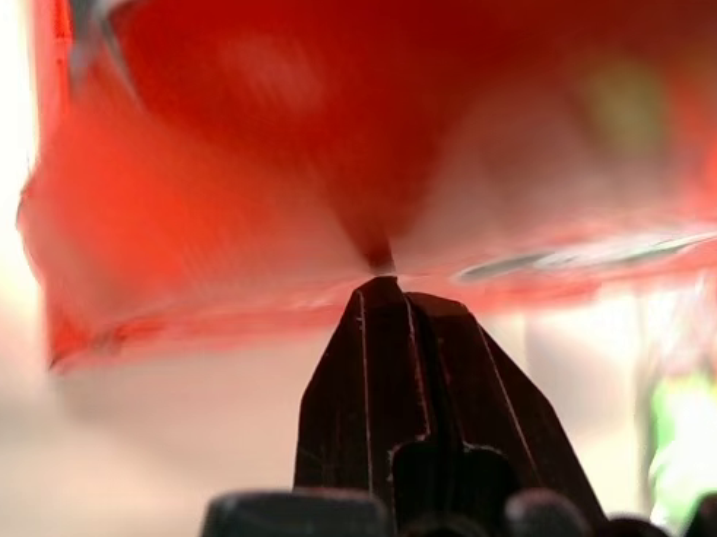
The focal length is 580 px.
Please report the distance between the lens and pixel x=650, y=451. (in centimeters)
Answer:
35.2 cm
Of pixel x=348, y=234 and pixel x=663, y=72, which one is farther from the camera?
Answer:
Pixel x=348, y=234
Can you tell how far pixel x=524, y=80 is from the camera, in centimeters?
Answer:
7.0 cm
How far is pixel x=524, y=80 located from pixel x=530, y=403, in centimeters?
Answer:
3.9 cm
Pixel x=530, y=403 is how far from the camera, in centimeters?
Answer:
7.0 cm
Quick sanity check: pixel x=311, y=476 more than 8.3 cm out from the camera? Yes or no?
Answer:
No
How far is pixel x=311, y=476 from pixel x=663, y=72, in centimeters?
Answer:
6.3 cm
